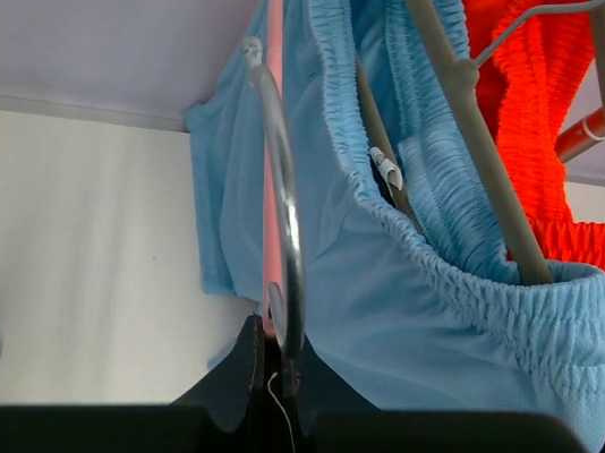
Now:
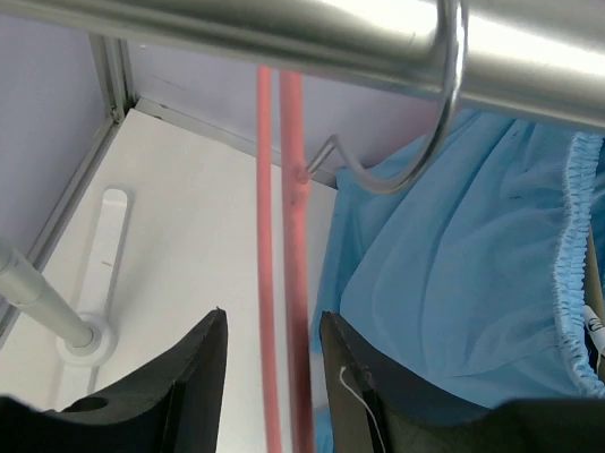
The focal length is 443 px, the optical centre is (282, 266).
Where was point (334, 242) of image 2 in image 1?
[200, 185]
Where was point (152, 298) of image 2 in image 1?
[26, 291]
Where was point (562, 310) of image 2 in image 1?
[338, 150]
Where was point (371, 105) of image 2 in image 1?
[184, 35]
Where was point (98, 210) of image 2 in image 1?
out of view
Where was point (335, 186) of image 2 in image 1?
[186, 129]
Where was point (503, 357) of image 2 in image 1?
[335, 223]
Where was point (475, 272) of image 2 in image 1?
[300, 158]
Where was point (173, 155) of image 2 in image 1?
[3, 141]
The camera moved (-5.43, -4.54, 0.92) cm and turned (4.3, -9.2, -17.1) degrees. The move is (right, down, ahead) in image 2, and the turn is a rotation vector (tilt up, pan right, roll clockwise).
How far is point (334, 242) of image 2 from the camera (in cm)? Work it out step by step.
Match in image 1: (200, 185)
Lens distortion: small
Without the rotation = (200, 185) rotated by (-4.3, 9.2, 17.1) degrees = (293, 210)
Shift in x = 293 - 334 = -41 px
Pixels from centre = 293 - 282 = 11 px
Depth = (focal length * move right - pixels from centre * move ahead) / shift = (443 * (-5.43) - 11 * 0.92) / (-41) = (-2405.49 - 10.12) / (-41) = -2415.61 / (-41) = 58.9 cm
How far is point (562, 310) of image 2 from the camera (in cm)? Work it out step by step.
Match in image 1: (338, 150)
Lens distortion: small
Without the rotation = (338, 150) rotated by (-4.3, 9.2, 17.1) degrees = (438, 213)
Shift in x = 438 - 562 = -124 px
Pixels from centre = 438 - 282 = 156 px
Depth = (focal length * move right - pixels from centre * move ahead) / shift = (443 * (-5.43) - 156 * 0.92) / (-124) = (-2405.49 - 143.52) / (-124) = -2549.01 / (-124) = 20.6 cm
